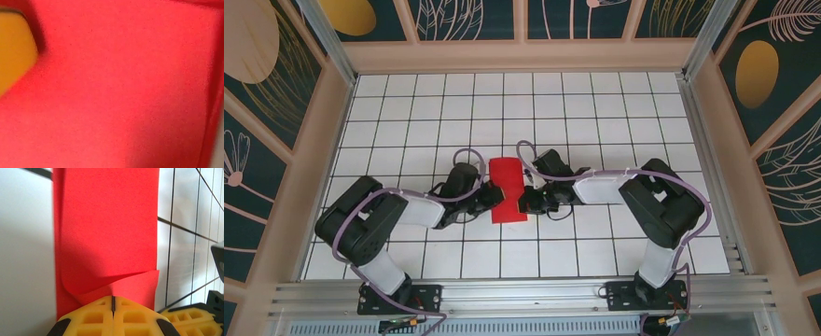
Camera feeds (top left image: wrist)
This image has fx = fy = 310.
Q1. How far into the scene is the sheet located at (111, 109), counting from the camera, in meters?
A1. 0.087 m.

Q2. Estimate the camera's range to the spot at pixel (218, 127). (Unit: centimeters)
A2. 6.9 cm.

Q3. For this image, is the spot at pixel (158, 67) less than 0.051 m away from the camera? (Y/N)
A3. N.

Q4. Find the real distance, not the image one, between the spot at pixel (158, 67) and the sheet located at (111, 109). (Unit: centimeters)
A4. 2.0 cm.

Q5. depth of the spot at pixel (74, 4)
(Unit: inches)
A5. 3.5 in.

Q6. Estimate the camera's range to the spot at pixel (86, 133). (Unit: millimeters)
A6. 95 mm.

